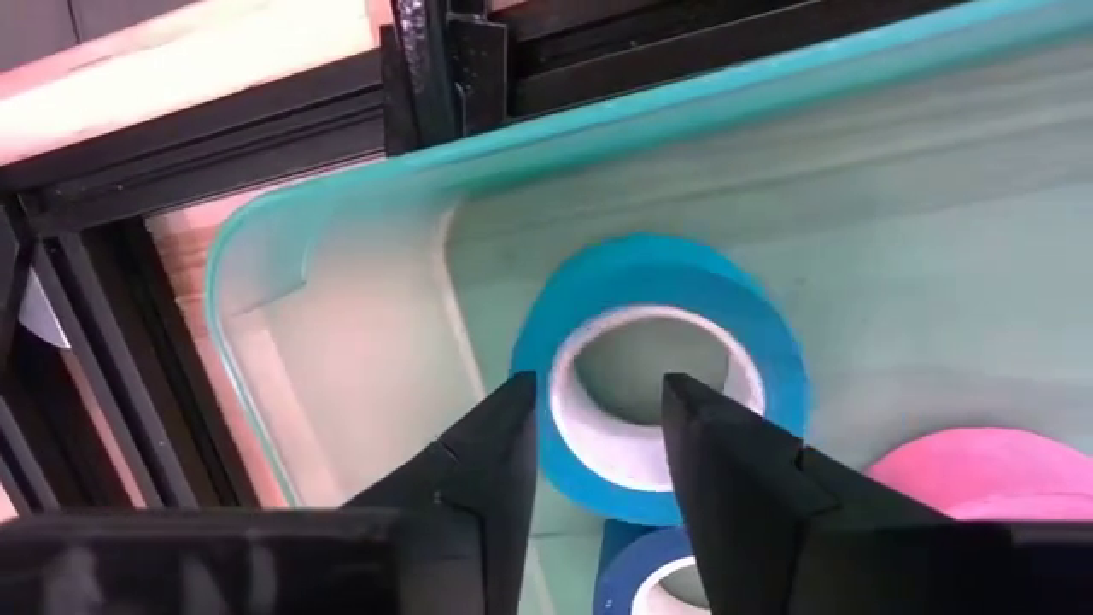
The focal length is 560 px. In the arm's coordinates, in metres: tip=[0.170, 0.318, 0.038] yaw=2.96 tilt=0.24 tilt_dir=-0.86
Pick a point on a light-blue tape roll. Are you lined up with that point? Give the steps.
Light-blue tape roll: at (750, 342)
Going straight down, the gripper lands at: (615, 362)
Offset right in the picture ~ 0.028 m
Offset up in the picture ~ 0.013 m
Picture right, in the arm's axes = (cos(yaw), sin(yaw)) = (cos(2.96), sin(2.96)) = (-0.984, 0.181)
Picture up, in the arm's axes = (-sin(yaw), cos(yaw)) = (-0.181, -0.984)
Move = offset right * picture right + offset up * picture up = 0.028 * (-0.984, 0.181) + 0.013 * (-0.181, -0.984) = (-0.030, -0.008) m
New position = tip + move = (0.170, 0.318) + (-0.030, -0.008) = (0.140, 0.310) m
Distance to move = sqrt((-0.030)**2 + (-0.008)**2) = 0.031 m
Lined up (within 0.02 m)? 0.031 >= 0.02, so no
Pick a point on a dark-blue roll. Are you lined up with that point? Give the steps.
Dark-blue roll: at (641, 579)
Going straight down, the gripper lands at: (615, 362)
Offset right in the picture ~ 0.009 m
Offset up in the picture ~ -0.047 m
Picture right, in the arm's axes = (cos(yaw), sin(yaw)) = (cos(2.96), sin(2.96)) = (-0.984, 0.181)
Picture up, in the arm's axes = (-sin(yaw), cos(yaw)) = (-0.181, -0.984)
Move = offset right * picture right + offset up * picture up = 0.009 * (-0.984, 0.181) + (-0.047) * (-0.181, -0.984) = (0.000, 0.048) m
New position = tip + move = (0.170, 0.318) + (0.000, 0.048) = (0.170, 0.366) m
Distance to move = sqrt(0.000**2 + 0.048**2) = 0.048 m
Lined up (within 0.02 m)? 0.048 >= 0.02, so no
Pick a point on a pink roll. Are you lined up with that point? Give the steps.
Pink roll: at (974, 487)
Going straight down, the gripper lands at: (615, 362)
Offset right in the picture ~ 0.075 m
Offset up in the picture ~ -0.018 m
Picture right, in the arm's axes = (cos(yaw), sin(yaw)) = (cos(2.96), sin(2.96)) = (-0.984, 0.181)
Picture up, in the arm's axes = (-sin(yaw), cos(yaw)) = (-0.181, -0.984)
Move = offset right * picture right + offset up * picture up = 0.075 * (-0.984, 0.181) + (-0.018) * (-0.181, -0.984) = (-0.071, 0.031) m
New position = tip + move = (0.170, 0.318) + (-0.071, 0.031) = (0.099, 0.349) m
Distance to move = sqrt((-0.071)**2 + 0.031**2) = 0.077 m
Lined up (within 0.02 m)? 0.077 >= 0.02, so no
